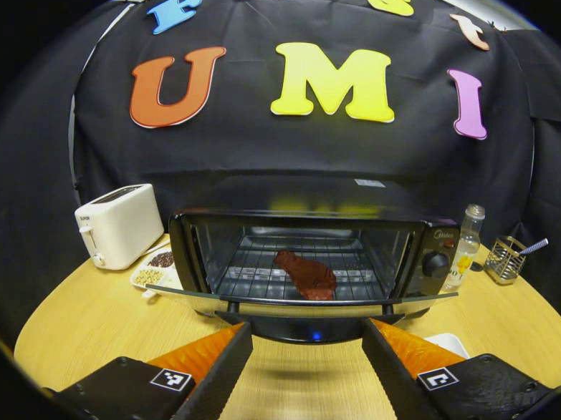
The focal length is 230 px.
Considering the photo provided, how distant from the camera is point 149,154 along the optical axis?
22.29 inches

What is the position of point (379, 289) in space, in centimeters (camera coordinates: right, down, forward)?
(14.3, 13.1, 29.3)

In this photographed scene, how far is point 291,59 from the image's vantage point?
0.493 metres

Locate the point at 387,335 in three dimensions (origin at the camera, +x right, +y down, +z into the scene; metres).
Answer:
(0.060, 0.082, 0.103)

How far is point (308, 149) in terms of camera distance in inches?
21.93

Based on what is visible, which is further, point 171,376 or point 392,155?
point 392,155

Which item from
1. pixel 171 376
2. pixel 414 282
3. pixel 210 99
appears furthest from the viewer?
pixel 210 99

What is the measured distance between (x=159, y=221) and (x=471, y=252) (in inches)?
27.95

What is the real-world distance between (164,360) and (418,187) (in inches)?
26.86

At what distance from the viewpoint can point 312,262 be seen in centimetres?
33.8

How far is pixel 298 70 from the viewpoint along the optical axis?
0.503 metres

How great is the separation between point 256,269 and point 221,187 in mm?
158

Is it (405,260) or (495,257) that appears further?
(495,257)

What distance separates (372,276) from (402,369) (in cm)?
27.5

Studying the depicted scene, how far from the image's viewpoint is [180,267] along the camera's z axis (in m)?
0.253

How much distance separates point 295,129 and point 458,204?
56.9 cm

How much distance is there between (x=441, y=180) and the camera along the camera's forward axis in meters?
0.553

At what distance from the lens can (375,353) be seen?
98mm

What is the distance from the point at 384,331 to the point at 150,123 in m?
0.716

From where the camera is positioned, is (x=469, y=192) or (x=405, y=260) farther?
(x=469, y=192)

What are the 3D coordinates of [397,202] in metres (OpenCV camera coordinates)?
(0.151, -0.014, 0.271)

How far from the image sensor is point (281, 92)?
0.521 m

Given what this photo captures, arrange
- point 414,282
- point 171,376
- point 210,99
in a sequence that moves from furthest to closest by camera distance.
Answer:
point 210,99 → point 414,282 → point 171,376
